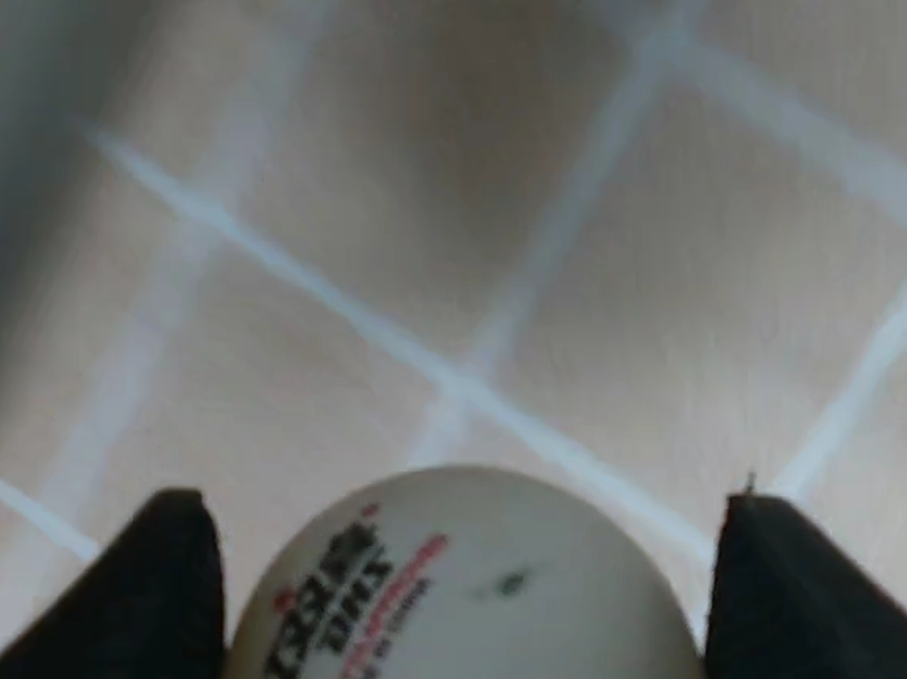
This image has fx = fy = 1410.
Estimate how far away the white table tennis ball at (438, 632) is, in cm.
10.6
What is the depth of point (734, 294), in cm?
16.7
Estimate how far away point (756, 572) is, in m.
0.104
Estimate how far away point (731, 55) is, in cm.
16.2
